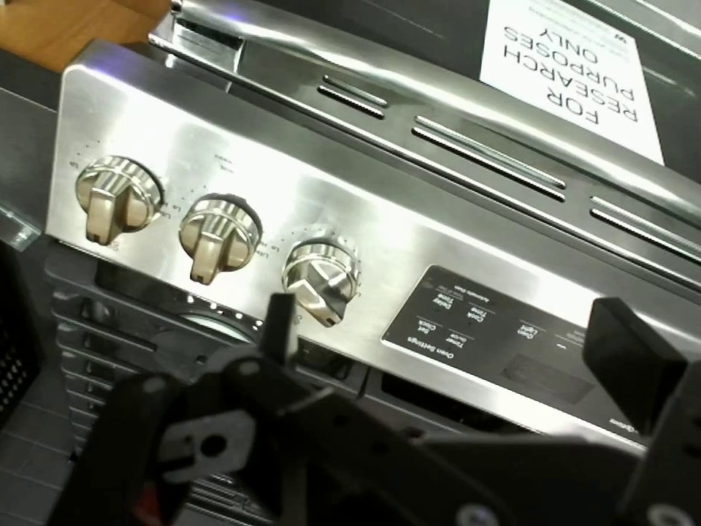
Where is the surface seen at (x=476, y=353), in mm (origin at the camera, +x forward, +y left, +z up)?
(397, -93, -67)

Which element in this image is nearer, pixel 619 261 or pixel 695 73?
pixel 619 261

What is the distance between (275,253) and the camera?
1.203 ft

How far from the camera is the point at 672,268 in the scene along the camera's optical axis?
0.41 meters

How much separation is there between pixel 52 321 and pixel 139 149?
386 mm

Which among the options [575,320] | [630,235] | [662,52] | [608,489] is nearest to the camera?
[608,489]

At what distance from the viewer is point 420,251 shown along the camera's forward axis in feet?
1.14

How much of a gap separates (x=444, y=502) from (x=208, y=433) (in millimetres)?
57

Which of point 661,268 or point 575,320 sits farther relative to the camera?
point 661,268

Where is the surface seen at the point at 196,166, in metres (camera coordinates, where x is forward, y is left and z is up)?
(0.332, 0.096, 0.060)

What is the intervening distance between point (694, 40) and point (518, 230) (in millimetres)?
647

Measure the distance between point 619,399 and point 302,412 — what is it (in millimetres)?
95

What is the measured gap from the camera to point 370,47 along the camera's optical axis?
0.40 m

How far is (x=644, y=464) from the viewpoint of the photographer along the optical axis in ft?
0.26

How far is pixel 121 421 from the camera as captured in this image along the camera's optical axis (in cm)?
9.6

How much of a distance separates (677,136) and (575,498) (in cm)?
62.5

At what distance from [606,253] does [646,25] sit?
54.9 cm

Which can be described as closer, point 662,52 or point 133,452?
point 133,452

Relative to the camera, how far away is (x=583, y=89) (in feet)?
1.87

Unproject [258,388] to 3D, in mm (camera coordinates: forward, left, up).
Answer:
(108, 19, -25)

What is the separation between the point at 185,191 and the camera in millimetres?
345

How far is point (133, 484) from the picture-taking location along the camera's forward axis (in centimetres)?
8.2

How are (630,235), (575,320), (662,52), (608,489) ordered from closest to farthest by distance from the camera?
(608,489) < (575,320) < (630,235) < (662,52)
